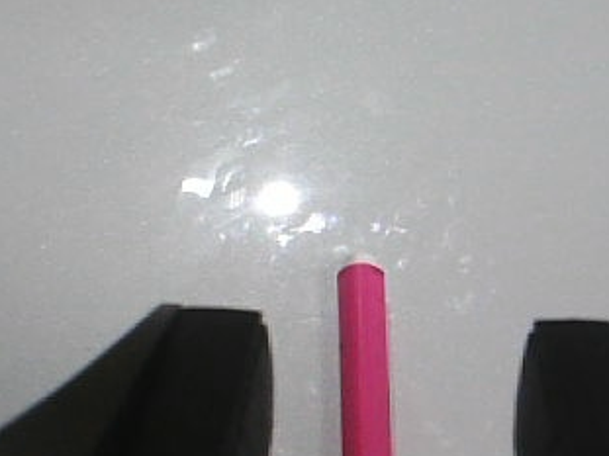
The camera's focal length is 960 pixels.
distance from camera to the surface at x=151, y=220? 35 cm
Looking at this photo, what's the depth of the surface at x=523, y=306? 32 cm
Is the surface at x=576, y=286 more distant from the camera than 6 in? yep
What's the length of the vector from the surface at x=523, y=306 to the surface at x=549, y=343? 22 cm
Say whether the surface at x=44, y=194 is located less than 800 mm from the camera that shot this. yep
